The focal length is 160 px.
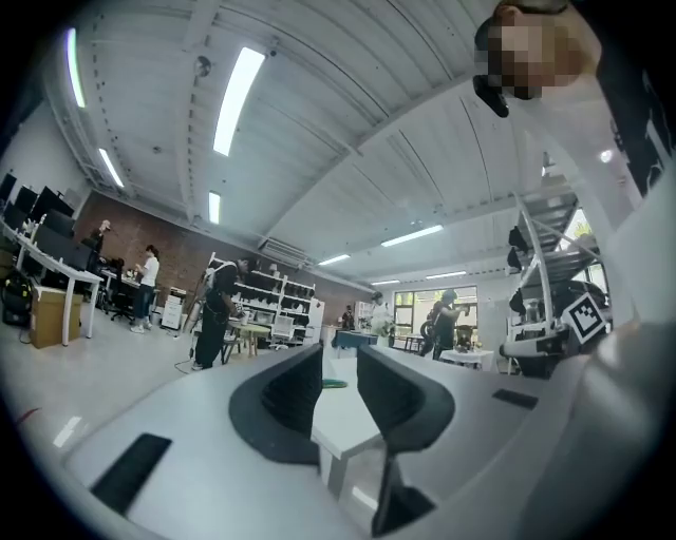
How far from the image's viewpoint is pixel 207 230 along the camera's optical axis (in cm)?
352.3

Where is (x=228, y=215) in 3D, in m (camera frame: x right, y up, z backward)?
(-2.710, 1.288, -3.250)

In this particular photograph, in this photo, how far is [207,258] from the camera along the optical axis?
3521mm

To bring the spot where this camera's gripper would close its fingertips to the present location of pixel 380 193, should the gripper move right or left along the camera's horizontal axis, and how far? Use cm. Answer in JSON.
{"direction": "right", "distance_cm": 59.5}

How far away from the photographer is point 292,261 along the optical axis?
4.866m

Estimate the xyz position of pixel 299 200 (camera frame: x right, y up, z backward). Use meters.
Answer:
(-0.688, 1.109, -2.418)

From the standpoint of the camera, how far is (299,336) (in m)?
4.352

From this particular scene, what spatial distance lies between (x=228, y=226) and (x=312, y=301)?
3.257 m

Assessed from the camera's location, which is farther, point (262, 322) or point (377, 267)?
point (377, 267)

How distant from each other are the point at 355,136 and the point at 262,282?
3827 mm

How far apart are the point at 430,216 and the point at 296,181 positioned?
2.387 metres

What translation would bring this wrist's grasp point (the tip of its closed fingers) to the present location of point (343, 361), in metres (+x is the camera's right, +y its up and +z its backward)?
(0.002, -0.518, -0.801)

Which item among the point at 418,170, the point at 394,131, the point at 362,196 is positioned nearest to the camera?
the point at 394,131

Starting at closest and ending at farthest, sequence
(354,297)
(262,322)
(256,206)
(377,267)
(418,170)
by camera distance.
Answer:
1. (418,170)
2. (256,206)
3. (262,322)
4. (377,267)
5. (354,297)

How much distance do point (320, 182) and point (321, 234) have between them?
1840 millimetres

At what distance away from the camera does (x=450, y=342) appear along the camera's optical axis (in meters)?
2.284

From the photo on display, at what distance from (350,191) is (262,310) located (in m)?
3.589

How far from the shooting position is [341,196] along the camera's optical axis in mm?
2512

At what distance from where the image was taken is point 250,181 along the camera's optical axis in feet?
7.421

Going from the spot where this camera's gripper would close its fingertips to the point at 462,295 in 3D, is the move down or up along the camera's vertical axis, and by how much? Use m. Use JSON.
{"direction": "down", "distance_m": 0.854}

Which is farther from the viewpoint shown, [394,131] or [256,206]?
[256,206]

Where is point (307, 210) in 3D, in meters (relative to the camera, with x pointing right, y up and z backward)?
(-0.665, 1.151, -2.966)

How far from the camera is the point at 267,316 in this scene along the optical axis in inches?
152.14

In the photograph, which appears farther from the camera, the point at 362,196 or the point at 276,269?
the point at 276,269

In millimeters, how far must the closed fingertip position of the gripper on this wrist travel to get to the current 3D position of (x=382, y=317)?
893

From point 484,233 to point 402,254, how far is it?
6.930ft

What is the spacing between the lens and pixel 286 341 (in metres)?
3.992
